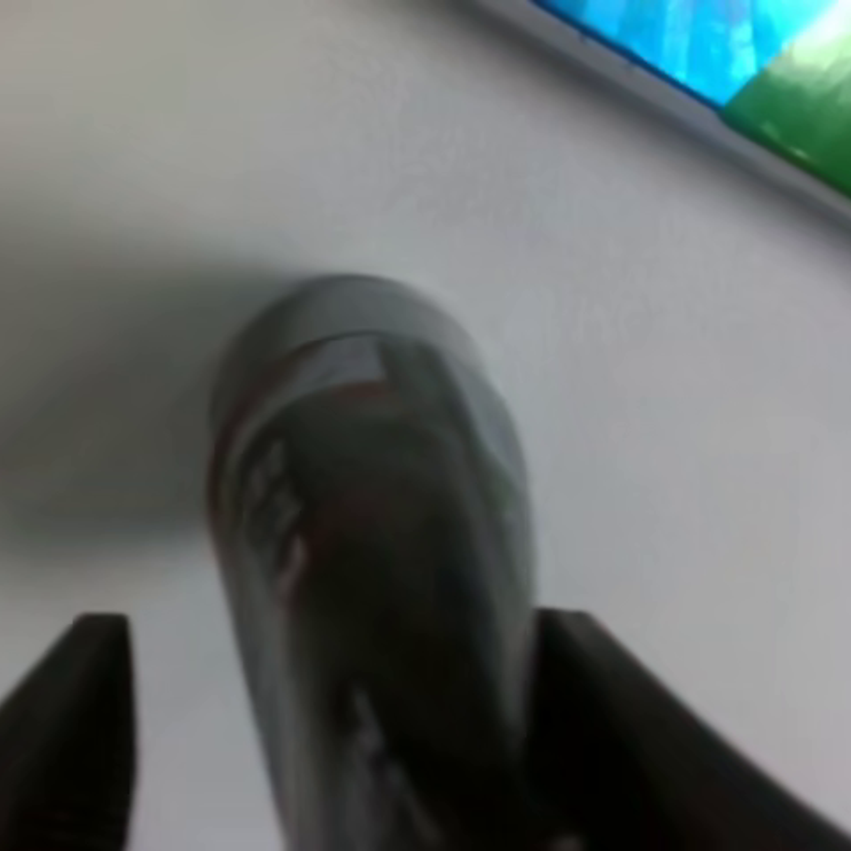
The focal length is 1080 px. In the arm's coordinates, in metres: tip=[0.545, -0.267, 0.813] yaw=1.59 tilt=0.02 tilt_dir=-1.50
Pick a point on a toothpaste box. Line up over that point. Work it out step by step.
Toothpaste box: pixel (724, 54)
Where the gripper would land: (312, 440)
Offset right in the picture: about 0.043 m
Offset up in the picture: about 0.066 m
Picture right, in the arm's axes = (cos(yaw), sin(yaw)) = (cos(1.59), sin(1.59)) = (-0.019, 1.000)
Picture up, in the arm's axes = (-sin(yaw), cos(yaw)) = (-1.000, -0.019)
Move = offset right * picture right + offset up * picture up = 0.043 * (-0.019, 1.000) + 0.066 * (-1.000, -0.019) = (-0.067, 0.042) m
Goal = tip + move = (0.545, -0.267) + (-0.067, 0.042) = (0.478, -0.225) m
Length of the move = sqrt((-0.067)^2 + 0.042^2) = 0.079 m
Lined up already (within 0.02 m)? 0.079 >= 0.02, so no
